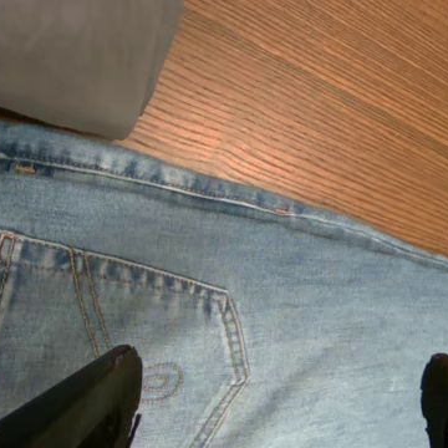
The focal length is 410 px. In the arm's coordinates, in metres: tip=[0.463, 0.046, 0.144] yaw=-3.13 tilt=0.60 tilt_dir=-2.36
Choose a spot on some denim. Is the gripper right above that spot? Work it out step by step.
Denim: pixel (75, 249)
Spot straight below the gripper: (171, 274)
Gap right in the picture ≈ -0.047 m
Gap up in the picture ≈ 0.016 m
Picture right, in the arm's axes = (cos(yaw), sin(yaw)) = (cos(-3.13), sin(-3.13)) = (-1.000, -0.012)
Picture up, in the arm's axes = (-sin(yaw), cos(yaw)) = (0.012, -1.000)
Move = gap right × picture right + gap up × picture up = -0.047 × (-1.000, -0.012) + 0.016 × (0.012, -1.000) = (0.047, -0.015) m
Goal = tip + move = (0.463, 0.046) + (0.047, -0.015) = (0.510, 0.031) m
Length of the move = √(0.047² + (-0.015)²) = 0.049 m
Lined up (within 0.02 m)? 0.049 ≥ 0.02, so no
